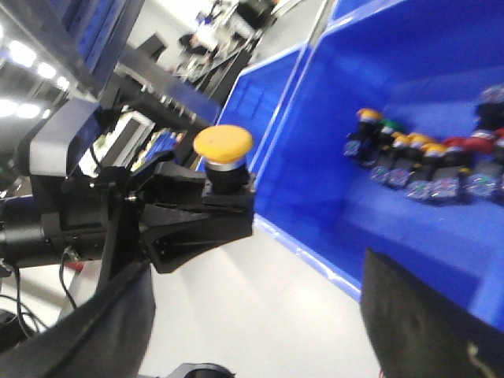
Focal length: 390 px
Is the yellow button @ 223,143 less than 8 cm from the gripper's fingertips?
Nope.

